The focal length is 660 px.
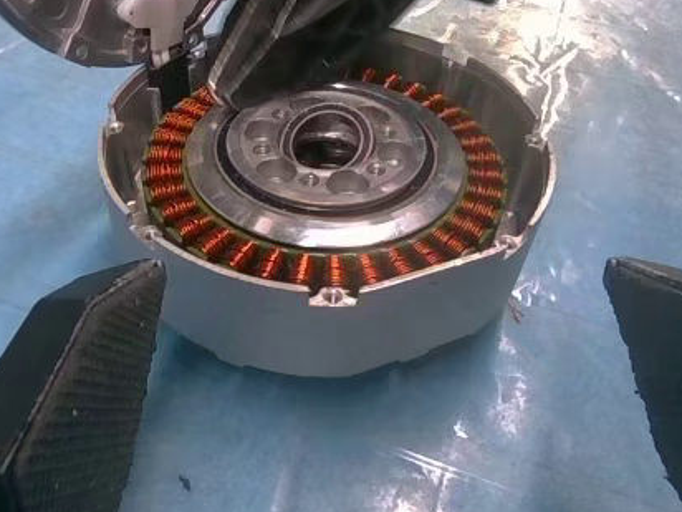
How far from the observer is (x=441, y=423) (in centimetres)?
13.6

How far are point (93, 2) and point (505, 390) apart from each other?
0.113 meters

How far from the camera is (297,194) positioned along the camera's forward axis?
0.126 metres

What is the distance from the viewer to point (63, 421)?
67 mm

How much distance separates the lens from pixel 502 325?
0.153 meters

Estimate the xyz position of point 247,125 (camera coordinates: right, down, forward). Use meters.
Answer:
(-0.020, -0.028, 0.137)

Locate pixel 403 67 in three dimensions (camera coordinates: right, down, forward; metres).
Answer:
(0.016, -0.049, 0.166)

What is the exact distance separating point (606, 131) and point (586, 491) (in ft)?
0.429

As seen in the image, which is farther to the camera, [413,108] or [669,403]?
[413,108]

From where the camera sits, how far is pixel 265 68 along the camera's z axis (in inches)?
5.30

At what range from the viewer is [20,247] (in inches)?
6.26

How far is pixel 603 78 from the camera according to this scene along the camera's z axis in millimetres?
240

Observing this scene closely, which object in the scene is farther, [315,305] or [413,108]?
[413,108]

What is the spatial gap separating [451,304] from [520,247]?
0.017m

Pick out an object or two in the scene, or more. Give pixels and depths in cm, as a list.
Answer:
- silver hub (325, 148): 14.1 cm

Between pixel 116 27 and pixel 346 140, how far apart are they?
0.052 m

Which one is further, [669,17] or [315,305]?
[669,17]

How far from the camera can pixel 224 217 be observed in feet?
0.405
